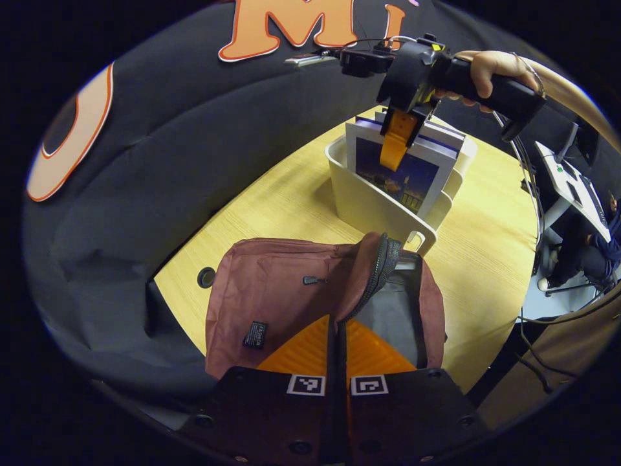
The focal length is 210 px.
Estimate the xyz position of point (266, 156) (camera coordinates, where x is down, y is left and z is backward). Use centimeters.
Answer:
(-23.1, 12.2, -51.3)

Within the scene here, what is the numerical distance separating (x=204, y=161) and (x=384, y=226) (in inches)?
15.24

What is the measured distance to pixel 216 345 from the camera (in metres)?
0.252

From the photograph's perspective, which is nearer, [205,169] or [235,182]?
[205,169]

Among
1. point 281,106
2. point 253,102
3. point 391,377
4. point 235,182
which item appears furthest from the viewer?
point 235,182

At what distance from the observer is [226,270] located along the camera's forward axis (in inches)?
13.14

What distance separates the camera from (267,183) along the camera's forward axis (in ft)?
1.847

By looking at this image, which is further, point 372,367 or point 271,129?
point 271,129

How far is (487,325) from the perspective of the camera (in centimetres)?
26.7

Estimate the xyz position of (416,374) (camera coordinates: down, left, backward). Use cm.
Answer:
(6.7, -4.2, -5.8)

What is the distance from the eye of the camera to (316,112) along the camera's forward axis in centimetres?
51.5

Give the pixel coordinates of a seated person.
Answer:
[616,226]

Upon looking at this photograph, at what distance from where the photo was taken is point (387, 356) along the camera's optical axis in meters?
0.083

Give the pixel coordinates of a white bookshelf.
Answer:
(370, 207)

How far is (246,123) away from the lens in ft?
1.224

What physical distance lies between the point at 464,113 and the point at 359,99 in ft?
3.031

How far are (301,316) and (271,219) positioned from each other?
0.286 m

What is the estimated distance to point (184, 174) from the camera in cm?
34.5

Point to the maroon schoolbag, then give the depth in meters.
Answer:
[280, 298], 0.311 meters

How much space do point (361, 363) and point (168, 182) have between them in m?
0.430
